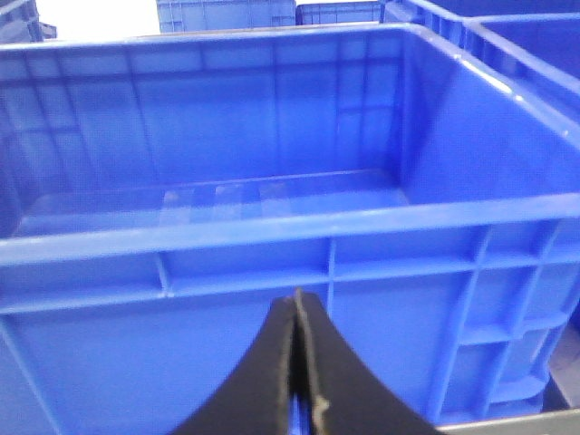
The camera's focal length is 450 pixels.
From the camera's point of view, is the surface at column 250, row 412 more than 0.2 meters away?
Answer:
No
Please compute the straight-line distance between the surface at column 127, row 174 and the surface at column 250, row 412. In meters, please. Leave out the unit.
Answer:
0.462
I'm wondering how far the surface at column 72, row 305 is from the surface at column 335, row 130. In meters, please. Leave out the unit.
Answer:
0.360
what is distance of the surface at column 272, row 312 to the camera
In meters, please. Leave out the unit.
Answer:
0.102
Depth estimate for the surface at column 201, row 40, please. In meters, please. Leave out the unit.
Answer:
0.423
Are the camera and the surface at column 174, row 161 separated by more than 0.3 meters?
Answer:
Yes
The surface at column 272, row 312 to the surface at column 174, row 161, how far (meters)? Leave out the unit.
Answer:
0.412
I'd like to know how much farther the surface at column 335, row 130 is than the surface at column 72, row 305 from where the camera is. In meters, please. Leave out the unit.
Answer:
0.308
